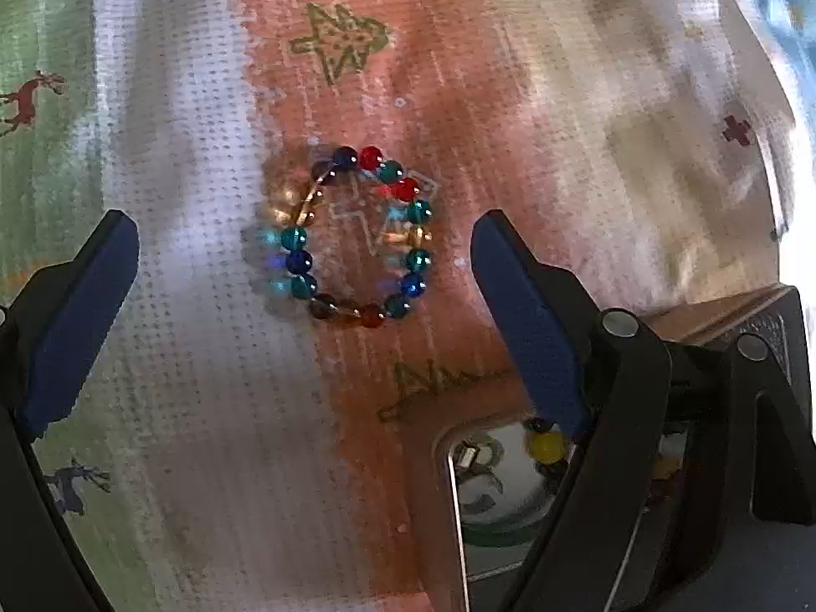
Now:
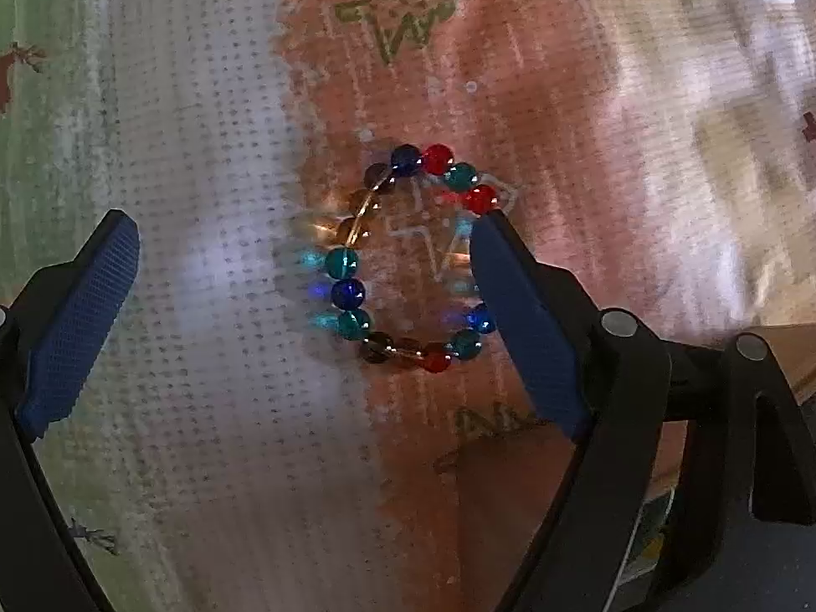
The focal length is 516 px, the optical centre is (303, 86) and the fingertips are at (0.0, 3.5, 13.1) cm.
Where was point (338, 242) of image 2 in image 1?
[291, 222]
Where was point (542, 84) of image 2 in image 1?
[460, 99]
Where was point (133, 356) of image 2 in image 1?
[130, 311]
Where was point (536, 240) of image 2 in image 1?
[457, 224]
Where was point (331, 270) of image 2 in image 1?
[286, 244]
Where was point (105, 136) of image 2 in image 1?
[111, 142]
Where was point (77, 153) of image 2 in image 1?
[89, 155]
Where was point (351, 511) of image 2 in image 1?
[307, 450]
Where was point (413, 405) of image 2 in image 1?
[357, 358]
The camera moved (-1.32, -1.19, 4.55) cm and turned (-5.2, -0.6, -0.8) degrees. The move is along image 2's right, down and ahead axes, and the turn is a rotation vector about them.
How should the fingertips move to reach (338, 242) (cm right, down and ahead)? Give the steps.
Match in image 1: (291, 222)
Lens distortion: small
Without the rotation = (291, 222) rotated by (5.2, 0.6, 0.8) degrees = (295, 173)
Disparity in y = 173 - 242 = -69 px
Pixels from centre = 173 - 86 = 87 px
Depth = (focal length * move down - pixels from centre * move ahead) / disparity = (516 * (-1.19) - 87 * 4.55) / (-69) = (-614.04 - 395.85) / (-69) = -1009.89 / (-69) = 14.6 cm
Right of the camera ~ 1.0 cm
Down from the camera ~ 4.6 cm
From the fingertips = (right, down, depth) - fingertips = (1.0, 4.6, 14.6) - (0.0, 3.5, 13.1) = (1.0, 1.1, 1.5) cm
Between the fingers? maybe
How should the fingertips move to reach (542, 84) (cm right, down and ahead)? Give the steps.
Match in image 1: (460, 99)
Lens distortion: too large to triangulate
Depth ~ 16.0 cm
Right of the camera ~ 8.0 cm
Down from the camera ~ -0.1 cm
From the fingertips = (right, down, depth) - fingertips = (8.0, -0.1, 16.0) - (0.0, 3.5, 13.1) = (8.0, -3.6, 2.9) cm
Between the fingers? no
